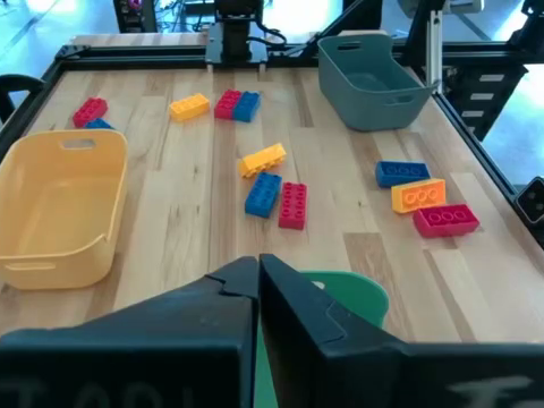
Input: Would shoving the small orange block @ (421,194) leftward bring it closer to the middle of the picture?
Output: yes
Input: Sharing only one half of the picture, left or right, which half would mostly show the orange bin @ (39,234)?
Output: left
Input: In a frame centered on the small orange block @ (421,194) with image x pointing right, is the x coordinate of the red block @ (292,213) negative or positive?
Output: negative
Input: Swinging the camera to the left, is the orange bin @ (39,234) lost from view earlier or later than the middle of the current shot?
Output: later
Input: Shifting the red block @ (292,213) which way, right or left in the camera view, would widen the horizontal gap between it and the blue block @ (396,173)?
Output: left
